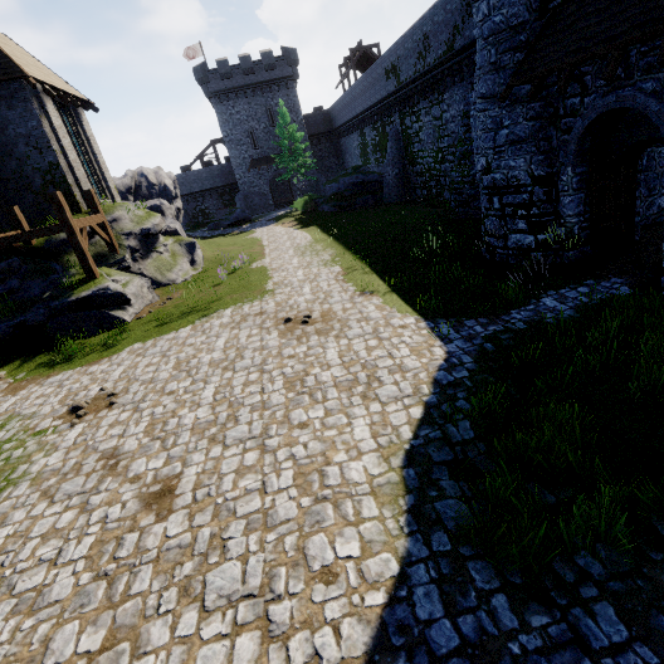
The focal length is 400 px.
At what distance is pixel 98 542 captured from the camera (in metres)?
5.75

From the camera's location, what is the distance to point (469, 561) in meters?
4.37

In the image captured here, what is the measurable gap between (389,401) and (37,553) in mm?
5474

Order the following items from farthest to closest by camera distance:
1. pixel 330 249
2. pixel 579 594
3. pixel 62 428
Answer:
1. pixel 330 249
2. pixel 62 428
3. pixel 579 594

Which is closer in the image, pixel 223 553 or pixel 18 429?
pixel 223 553

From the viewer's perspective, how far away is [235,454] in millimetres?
6721

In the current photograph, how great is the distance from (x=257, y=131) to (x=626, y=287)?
158 ft

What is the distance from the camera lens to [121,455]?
7.55 m

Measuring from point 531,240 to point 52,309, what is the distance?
1594 cm

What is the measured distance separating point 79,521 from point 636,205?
14.7 m

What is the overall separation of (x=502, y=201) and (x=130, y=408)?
11728 millimetres

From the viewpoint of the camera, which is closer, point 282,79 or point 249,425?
point 249,425

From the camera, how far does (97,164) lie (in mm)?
22989

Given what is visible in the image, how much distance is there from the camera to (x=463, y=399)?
22.1ft

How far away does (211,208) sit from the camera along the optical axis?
5395 cm

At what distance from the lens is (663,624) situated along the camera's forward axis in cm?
354

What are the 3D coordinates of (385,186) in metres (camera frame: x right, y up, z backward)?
(4.42, 11.92, -32.14)

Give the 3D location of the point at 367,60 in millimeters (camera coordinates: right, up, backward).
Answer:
(3713, 27805, -39753)

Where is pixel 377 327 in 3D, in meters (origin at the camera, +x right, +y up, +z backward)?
(1.16, 0.13, -9.94)

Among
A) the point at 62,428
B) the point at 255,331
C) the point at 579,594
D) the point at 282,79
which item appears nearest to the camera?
the point at 579,594

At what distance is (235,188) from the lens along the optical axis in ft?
175

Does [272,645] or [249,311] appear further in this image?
[249,311]

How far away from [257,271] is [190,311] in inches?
184
